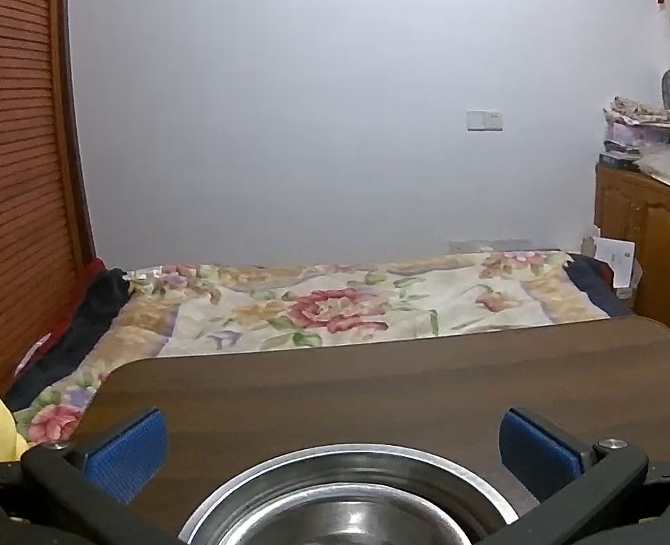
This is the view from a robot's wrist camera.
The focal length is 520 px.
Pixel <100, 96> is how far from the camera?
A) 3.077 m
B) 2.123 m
B
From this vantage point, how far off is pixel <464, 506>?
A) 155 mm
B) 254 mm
B
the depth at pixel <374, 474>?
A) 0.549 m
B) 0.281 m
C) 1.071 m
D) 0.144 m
B
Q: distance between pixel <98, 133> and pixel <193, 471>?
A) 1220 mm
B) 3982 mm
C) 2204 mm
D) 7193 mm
C
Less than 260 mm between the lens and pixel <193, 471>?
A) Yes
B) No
B
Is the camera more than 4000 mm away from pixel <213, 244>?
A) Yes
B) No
B
